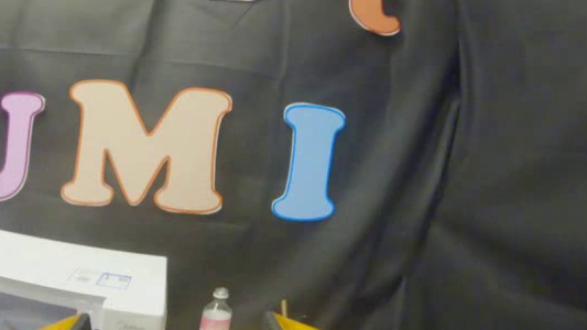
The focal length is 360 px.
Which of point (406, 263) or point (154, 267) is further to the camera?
point (406, 263)

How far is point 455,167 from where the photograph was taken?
0.93 meters

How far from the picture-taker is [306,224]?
0.86 meters

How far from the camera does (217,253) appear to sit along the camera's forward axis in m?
0.79

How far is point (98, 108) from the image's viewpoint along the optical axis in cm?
70.4

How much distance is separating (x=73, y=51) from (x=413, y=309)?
1.20 meters

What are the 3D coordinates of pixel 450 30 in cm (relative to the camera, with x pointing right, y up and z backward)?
(54.0, 46.7, -97.4)

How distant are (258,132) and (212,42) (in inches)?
10.84

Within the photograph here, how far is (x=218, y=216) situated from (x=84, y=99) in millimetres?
443

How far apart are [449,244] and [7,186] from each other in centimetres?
114.2

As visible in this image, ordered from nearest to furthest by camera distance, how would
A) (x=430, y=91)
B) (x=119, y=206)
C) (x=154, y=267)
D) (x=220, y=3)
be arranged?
1. (x=154, y=267)
2. (x=119, y=206)
3. (x=220, y=3)
4. (x=430, y=91)

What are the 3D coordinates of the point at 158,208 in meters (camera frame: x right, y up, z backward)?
(-0.299, -0.112, -0.743)

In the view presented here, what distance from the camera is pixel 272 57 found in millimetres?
840

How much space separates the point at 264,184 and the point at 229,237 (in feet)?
0.53

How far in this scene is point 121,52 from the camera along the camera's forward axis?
0.72m

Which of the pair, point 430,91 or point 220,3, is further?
point 430,91

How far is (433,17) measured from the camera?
38.05 inches

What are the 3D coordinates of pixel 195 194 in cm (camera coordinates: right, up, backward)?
(-21.9, -7.5, -77.0)

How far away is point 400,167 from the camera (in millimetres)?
908

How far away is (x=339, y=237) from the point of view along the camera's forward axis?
0.88 m

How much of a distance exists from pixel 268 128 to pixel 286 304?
499mm

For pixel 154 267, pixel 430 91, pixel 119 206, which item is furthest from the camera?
pixel 430 91

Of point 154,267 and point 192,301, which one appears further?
point 192,301
